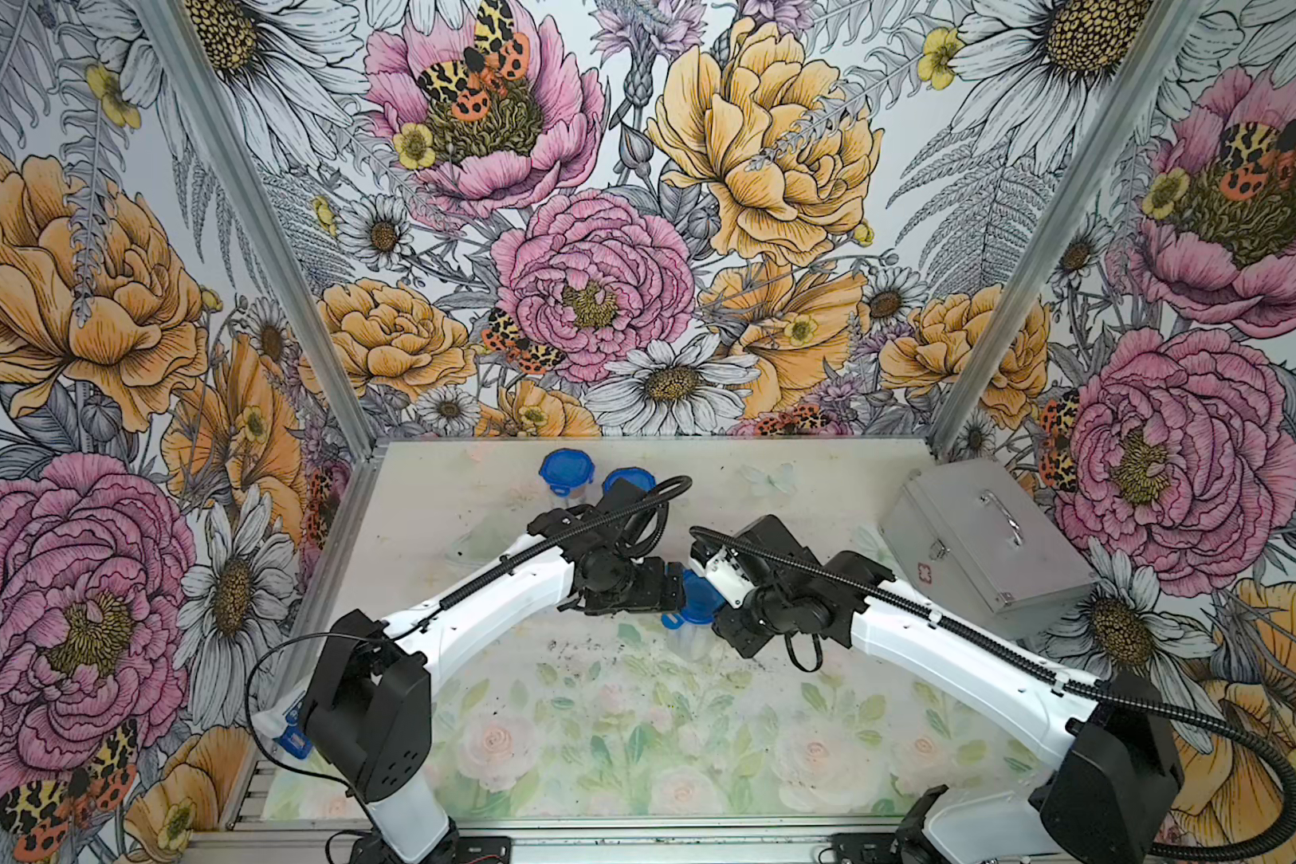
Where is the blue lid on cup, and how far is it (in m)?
(564, 469), 1.009 m
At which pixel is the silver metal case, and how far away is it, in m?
(971, 524), 0.914 m
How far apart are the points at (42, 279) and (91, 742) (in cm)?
47.1
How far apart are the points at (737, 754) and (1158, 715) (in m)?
0.516
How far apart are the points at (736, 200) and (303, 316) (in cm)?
73.1
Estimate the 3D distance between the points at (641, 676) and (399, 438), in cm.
72.7
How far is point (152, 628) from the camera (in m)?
0.720
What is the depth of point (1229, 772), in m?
0.682
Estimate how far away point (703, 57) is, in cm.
77.8
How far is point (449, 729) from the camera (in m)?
0.864
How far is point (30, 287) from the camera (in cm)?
57.1
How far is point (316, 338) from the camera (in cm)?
105.4
